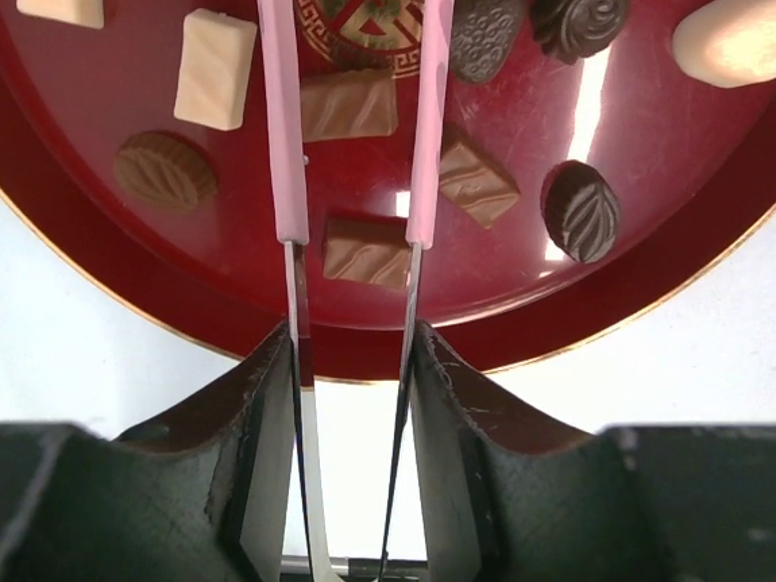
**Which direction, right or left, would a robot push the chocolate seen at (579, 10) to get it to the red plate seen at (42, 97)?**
left

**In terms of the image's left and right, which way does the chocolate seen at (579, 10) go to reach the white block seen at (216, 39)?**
left

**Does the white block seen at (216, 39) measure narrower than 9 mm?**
no

